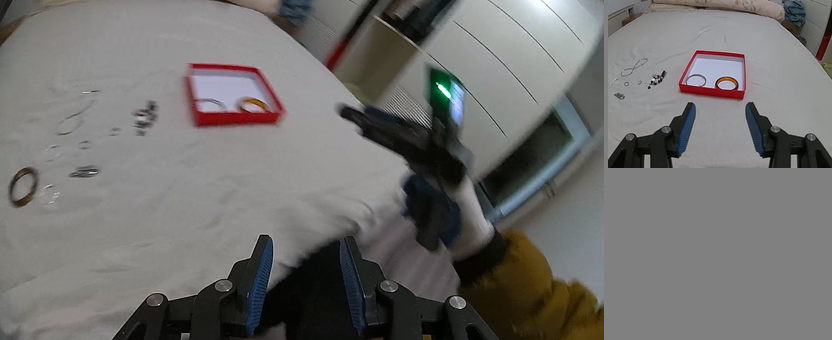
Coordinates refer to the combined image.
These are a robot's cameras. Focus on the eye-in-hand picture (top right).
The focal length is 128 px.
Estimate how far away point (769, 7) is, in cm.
125.6
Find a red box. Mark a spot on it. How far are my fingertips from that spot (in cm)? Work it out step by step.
Where the fingertips would meet: pixel (722, 107), depth ≈ 12.9 cm
Red box: pixel (714, 73), depth ≈ 47.5 cm
Forward = object depth - fingertip depth = 47.5 - 12.9 = 34.6 cm
Right of the fingertips ≈ -2.6 cm
Down from the fingertips ≈ -3.2 cm
Total distance = sqrt(forward^2 + right^2 + down^2) = sqrt(34.6^2 + (-2.6)^2 + (-3.2)^2) = 34.8 cm
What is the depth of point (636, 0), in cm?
163.2
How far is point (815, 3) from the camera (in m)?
1.132
